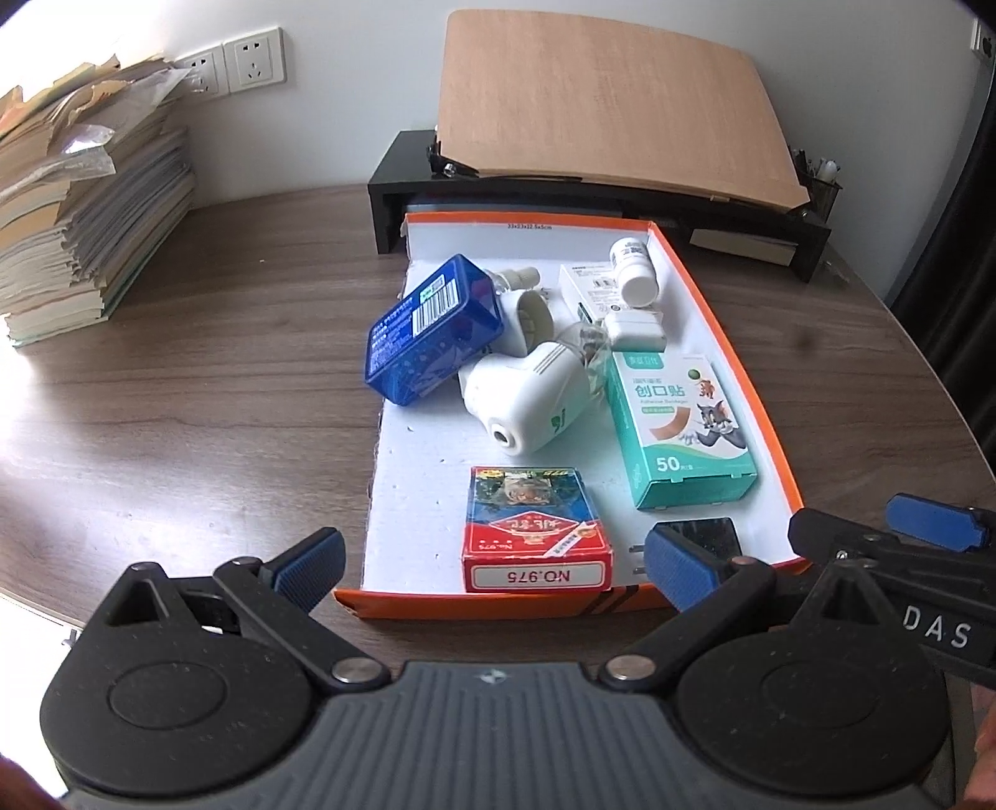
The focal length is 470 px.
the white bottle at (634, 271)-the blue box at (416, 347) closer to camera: blue box
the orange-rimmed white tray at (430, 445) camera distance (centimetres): 27.6
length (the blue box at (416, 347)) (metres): 0.096
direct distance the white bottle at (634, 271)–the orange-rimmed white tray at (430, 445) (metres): 0.187
